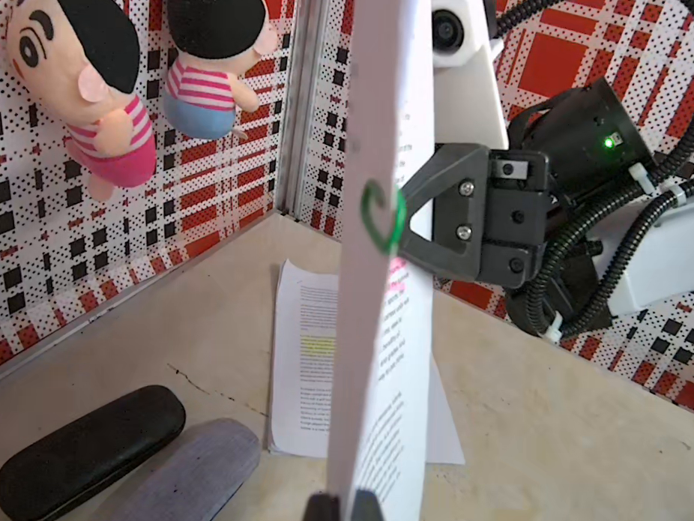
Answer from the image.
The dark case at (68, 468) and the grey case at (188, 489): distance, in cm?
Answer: 10.4
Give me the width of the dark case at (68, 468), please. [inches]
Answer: 2.5
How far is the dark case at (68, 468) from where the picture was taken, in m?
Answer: 0.431
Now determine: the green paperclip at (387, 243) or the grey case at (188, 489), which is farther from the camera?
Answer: grey case
